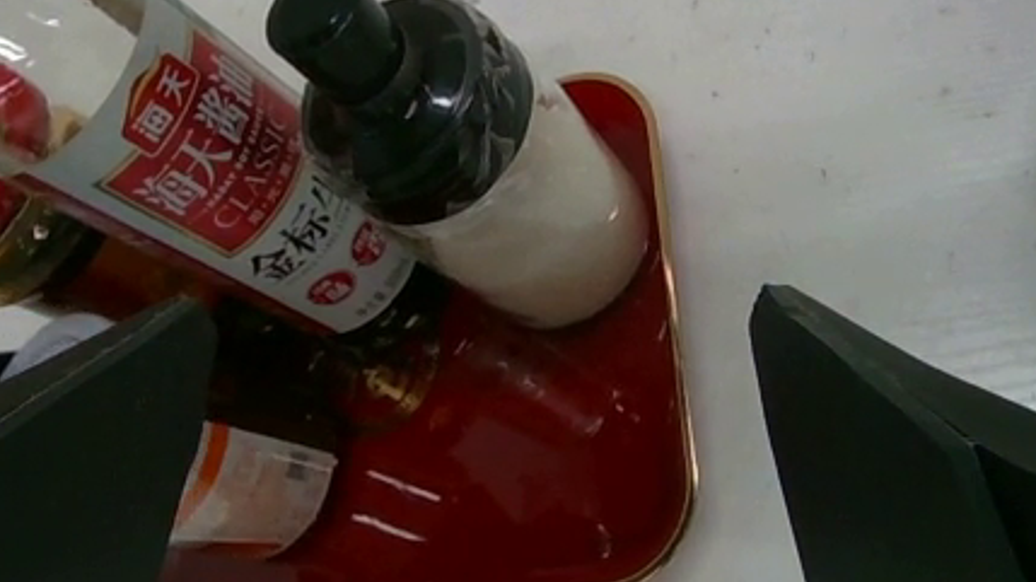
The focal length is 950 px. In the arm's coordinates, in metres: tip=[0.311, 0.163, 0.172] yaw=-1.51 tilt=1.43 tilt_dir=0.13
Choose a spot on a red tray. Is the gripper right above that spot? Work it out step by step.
Red tray: pixel (537, 472)
Spot straight below the gripper: (749, 505)
Error right in the image ≈ -0.063 m
Error up in the image ≈ 0.017 m
Image right, in the arm's axes = (cos(yaw), sin(yaw)) = (cos(-1.51), sin(-1.51)) = (0.061, -0.998)
Image up, in the arm's axes = (-sin(yaw), cos(yaw)) = (0.998, 0.061)
Move = error right * image right + error up * image up = -0.063 * (0.061, -0.998) + 0.017 * (0.998, 0.061) = (0.013, 0.064) m
Goal = tip + move = (0.311, 0.163) + (0.013, 0.064) = (0.324, 0.227) m
Distance to move = sqrt(0.013^2 + 0.064^2) = 0.065 m
Lined up (within 0.02 m)? 0.065 >= 0.02, so no
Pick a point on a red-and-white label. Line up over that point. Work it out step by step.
Red-and-white label: pixel (187, 158)
Spot straight below the gripper: (749, 505)
Error right in the image ≈ -0.095 m
Error up in the image ≈ 0.070 m
Image right, in the arm's axes = (cos(yaw), sin(yaw)) = (cos(-1.51), sin(-1.51)) = (0.061, -0.998)
Image up, in the arm's axes = (-sin(yaw), cos(yaw)) = (0.998, 0.061)
Move = error right * image right + error up * image up = -0.095 * (0.061, -0.998) + 0.070 * (0.998, 0.061) = (0.064, 0.099) m
Goal = tip + move = (0.311, 0.163) + (0.064, 0.099) = (0.375, 0.262) m
Distance to move = sqrt(0.064^2 + 0.099^2) = 0.118 m
Lined up to begin with (within 0.02 m)? 0.118 >= 0.02, so no
